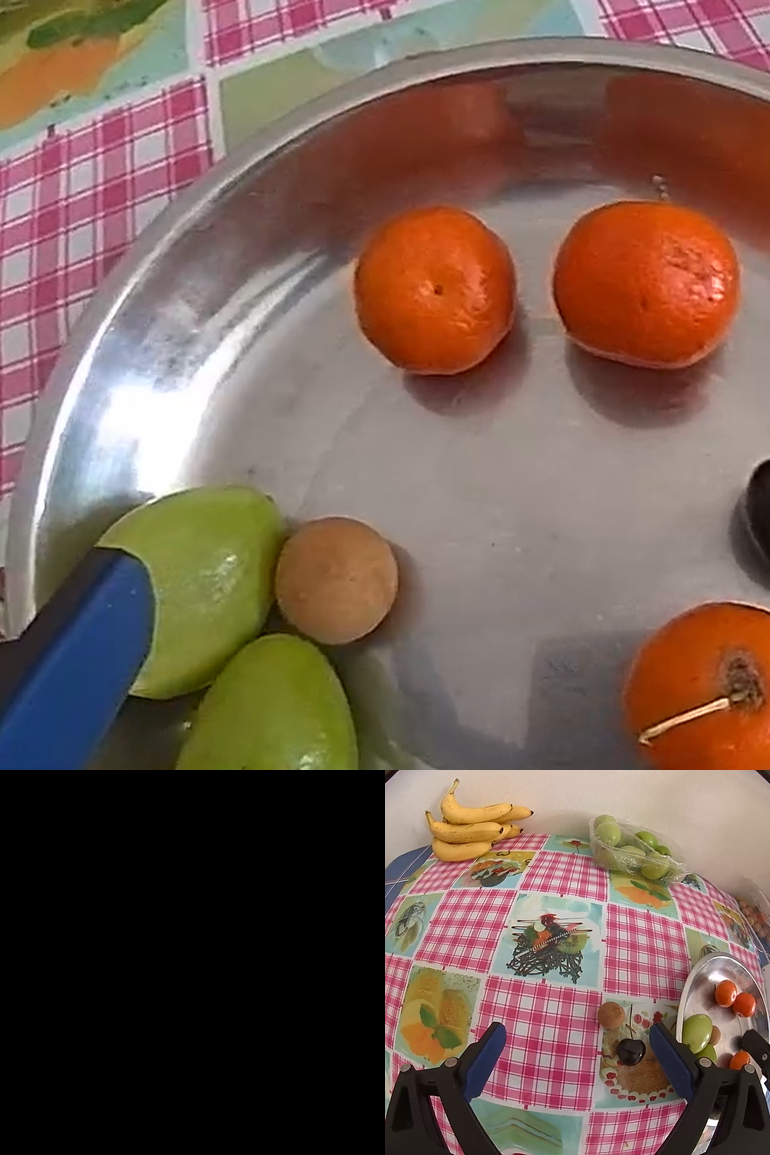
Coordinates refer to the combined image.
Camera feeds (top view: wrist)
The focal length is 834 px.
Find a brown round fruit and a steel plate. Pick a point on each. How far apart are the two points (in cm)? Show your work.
Brown round fruit: pixel (337, 578), depth ≈ 16.1 cm
Steel plate: pixel (543, 54), depth ≈ 19.8 cm
Gap across the image ≈ 12.5 cm
Depth gap = 19.8 - 16.1 = 3.7 cm
Straight-line distance = √(gap across the image² + depth gap²) = √(12.5² + 3.7²) = 13.0 cm
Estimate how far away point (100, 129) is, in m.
0.26
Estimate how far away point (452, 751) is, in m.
0.16
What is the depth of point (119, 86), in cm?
26.1
